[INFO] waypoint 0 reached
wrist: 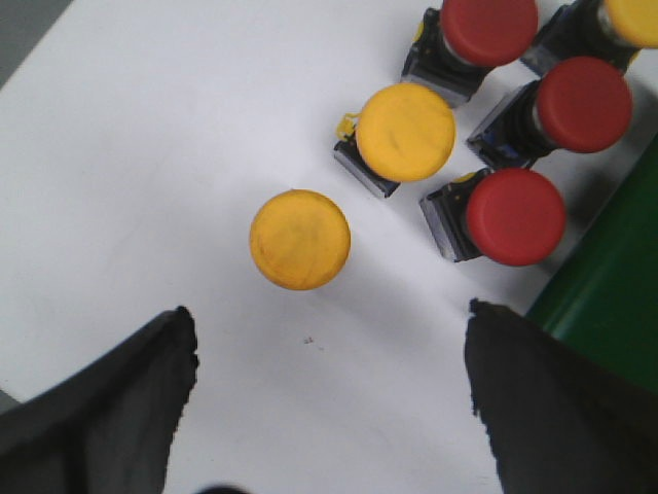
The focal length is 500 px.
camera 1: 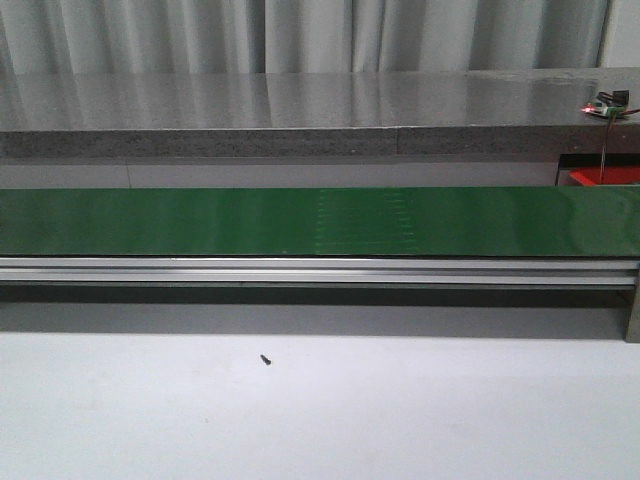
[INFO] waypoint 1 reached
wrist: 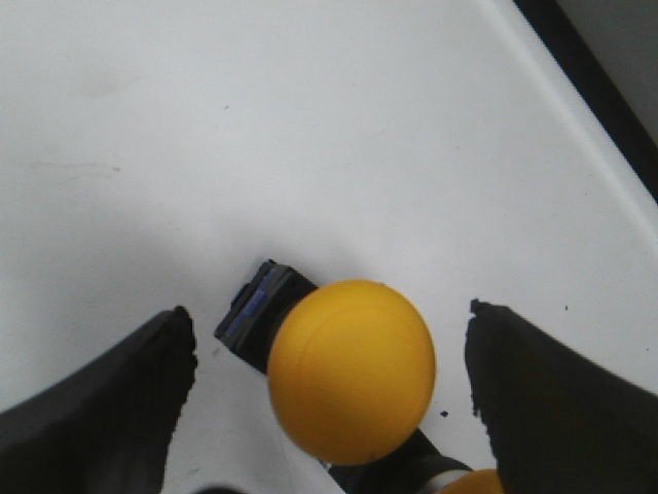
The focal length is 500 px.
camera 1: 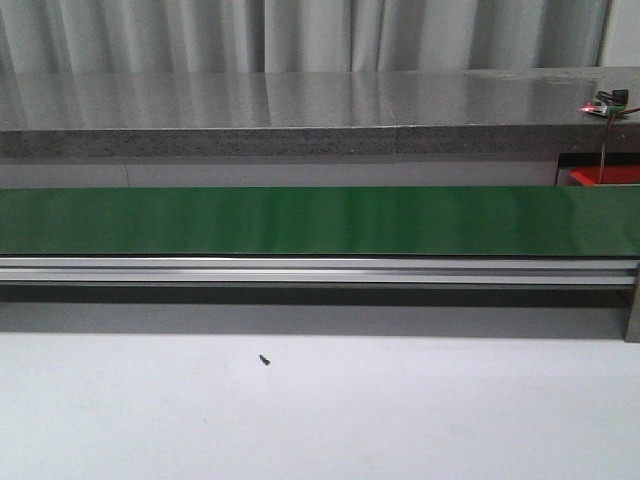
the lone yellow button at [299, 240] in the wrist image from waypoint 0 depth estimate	193 millimeters
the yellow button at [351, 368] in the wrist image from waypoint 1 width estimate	39 millimeters
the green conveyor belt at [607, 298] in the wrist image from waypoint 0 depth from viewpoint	208 millimeters
